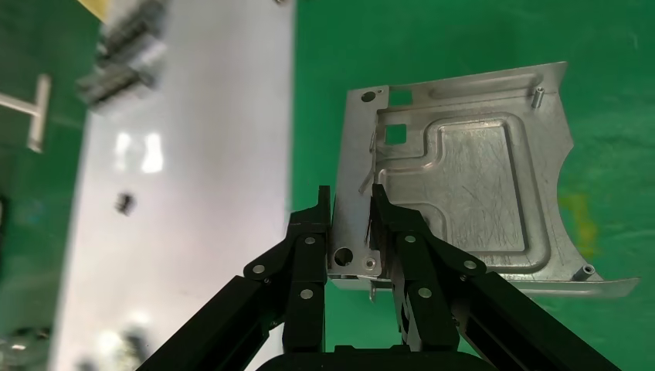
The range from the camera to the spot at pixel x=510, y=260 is 0.163 m.
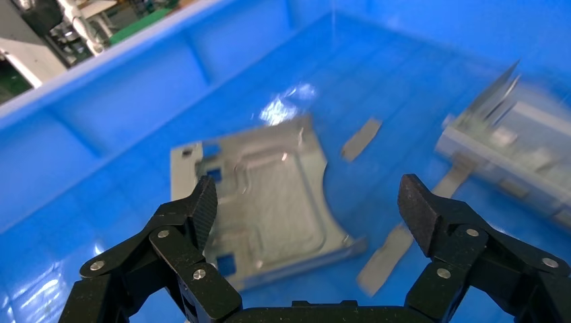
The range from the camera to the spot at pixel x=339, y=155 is 0.317 m.
